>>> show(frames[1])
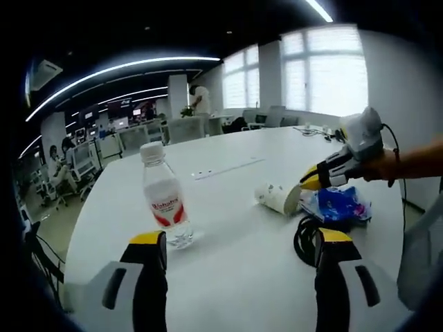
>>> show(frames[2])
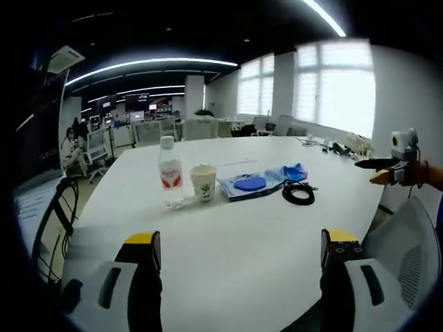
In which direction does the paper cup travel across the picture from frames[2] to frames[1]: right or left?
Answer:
right
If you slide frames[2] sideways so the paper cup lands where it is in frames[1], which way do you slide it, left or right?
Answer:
right
